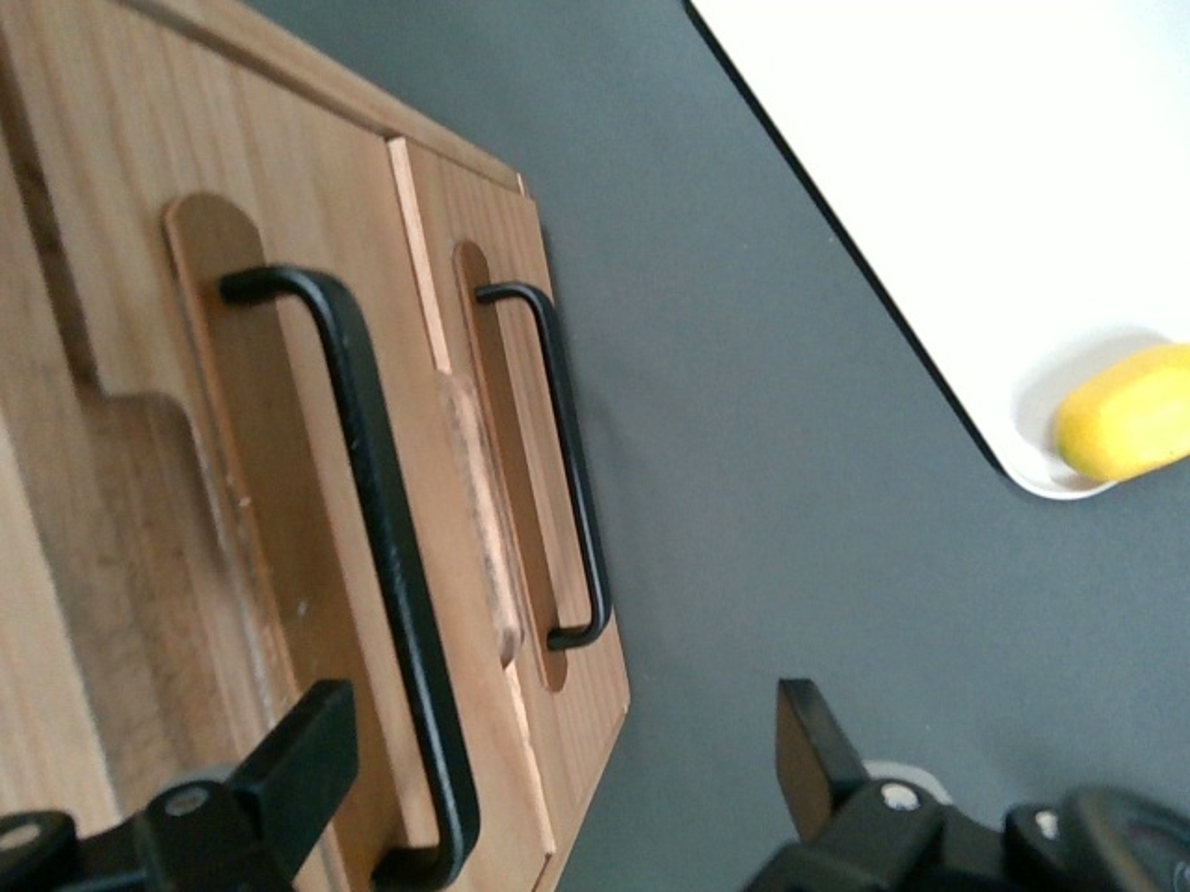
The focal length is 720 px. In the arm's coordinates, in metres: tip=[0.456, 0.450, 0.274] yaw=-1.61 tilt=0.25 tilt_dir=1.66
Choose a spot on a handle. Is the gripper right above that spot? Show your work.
Handle: at (452, 785)
Spot straight below the gripper: (709, 457)
Offset right in the image ≈ -0.035 m
Offset up in the image ≈ -0.038 m
Image right, in the arm's axes = (cos(yaw), sin(yaw)) = (cos(-1.61), sin(-1.61)) = (-0.039, -0.999)
Image up, in the arm's axes = (-sin(yaw), cos(yaw)) = (0.999, -0.039)
Move = offset right × image right + offset up × image up = -0.035 × (-0.039, -0.999) + (-0.038) × (0.999, -0.039) = (-0.037, 0.036) m
Target = tip + move = (0.456, 0.450) + (-0.037, 0.036) = (0.419, 0.486) m
Distance to move = √((-0.037)² + 0.036²) = 0.052 m
Lined up (within 0.02 m)? 0.052 ≥ 0.02, so no
